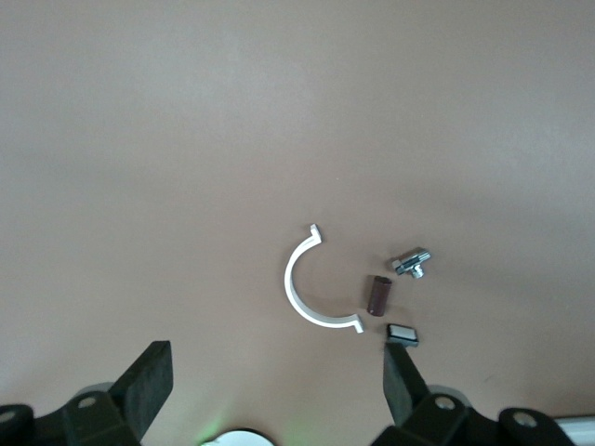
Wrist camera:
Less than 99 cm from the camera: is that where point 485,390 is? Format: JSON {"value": true}
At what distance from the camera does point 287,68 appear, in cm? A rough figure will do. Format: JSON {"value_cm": 54}
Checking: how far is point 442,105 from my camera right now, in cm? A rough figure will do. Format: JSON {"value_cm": 53}
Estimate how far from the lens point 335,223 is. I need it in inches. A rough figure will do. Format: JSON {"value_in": 23}
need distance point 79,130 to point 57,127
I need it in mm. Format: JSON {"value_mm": 40}
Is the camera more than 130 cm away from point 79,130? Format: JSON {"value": false}
